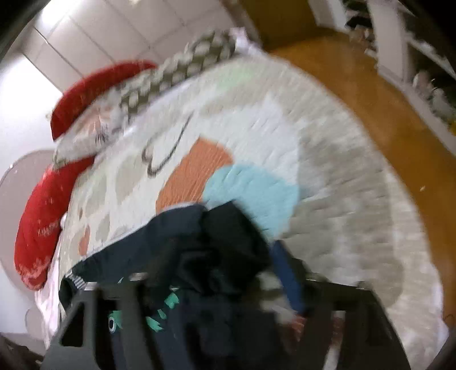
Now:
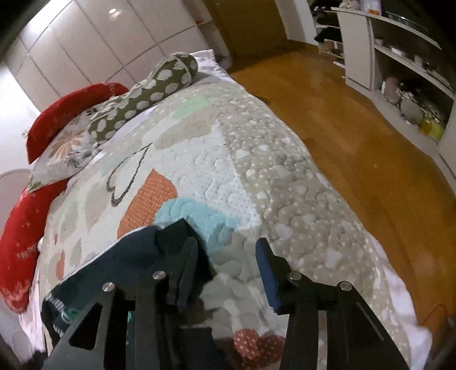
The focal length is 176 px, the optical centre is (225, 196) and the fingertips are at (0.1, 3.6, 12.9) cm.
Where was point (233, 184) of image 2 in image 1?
[296, 154]
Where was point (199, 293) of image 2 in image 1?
[254, 273]
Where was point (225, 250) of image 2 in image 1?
[291, 223]
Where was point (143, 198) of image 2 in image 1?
[188, 166]
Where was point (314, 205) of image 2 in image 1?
[376, 182]
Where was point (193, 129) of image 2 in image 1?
[243, 98]
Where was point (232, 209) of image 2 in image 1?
[297, 179]
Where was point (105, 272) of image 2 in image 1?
[137, 249]
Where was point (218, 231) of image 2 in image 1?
[282, 202]
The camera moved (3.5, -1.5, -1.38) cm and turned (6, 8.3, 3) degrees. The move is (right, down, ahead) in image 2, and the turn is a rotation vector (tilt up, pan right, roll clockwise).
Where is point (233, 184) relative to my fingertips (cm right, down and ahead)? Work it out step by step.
In image 1: (296, 154)
Lens distortion: too large to triangulate
Estimated depth ≈ 17.5 cm
Right of the camera = (x - centre x) · depth / focal length = (233 - 225) · 17.5 / 176 = 0.8 cm
Down from the camera = (y - centre y) · depth / focal length = (184 - 196) · 17.5 / 176 = -1.2 cm
Offset = (right, down, depth) - fingertips = (0.8, -1.2, 17.5) - (0.1, 3.6, 12.9) = (0.7, -4.8, 4.6) cm
If I closed now, would that point be between the fingertips? no
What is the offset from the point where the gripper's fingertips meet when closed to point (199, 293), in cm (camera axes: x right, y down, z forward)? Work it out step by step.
In image 1: (254, 273)
Lens distortion: too large to triangulate
Estimated depth ≈ 13.7 cm
Right of the camera ≈ -2.3 cm
Down from the camera ≈ 8.6 cm
Offset = (right, down, depth) - fingertips = (-2.3, 8.6, 13.7) - (0.1, 3.6, 12.9) = (-2.4, 5.0, 0.8) cm
If I closed now, would that point be between the fingertips? no
